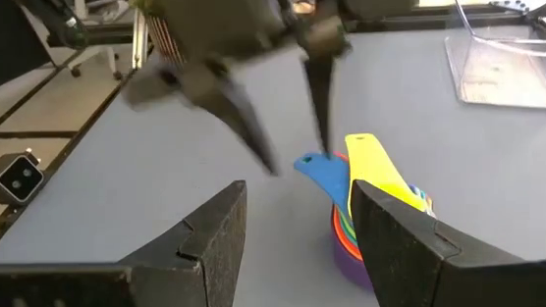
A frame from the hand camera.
Judging by depth only, is the spot at (81,93) nearer to the viewer than the spot at (301,199)? Yes or no?
=> No.
camera to the spot at (429,19) distance pls
=> It's roughly 61.7 cm from the lens.
Find which of the spot at (115,177) and the spot at (443,201) lies farther from the camera.
=> It would be the spot at (115,177).
How far from the camera would you say the spot at (81,74) is?
=> It's about 305.4 cm away.
What's the distance from my viewpoint to the spot at (30,33)?
=> It's 293.1 cm away.
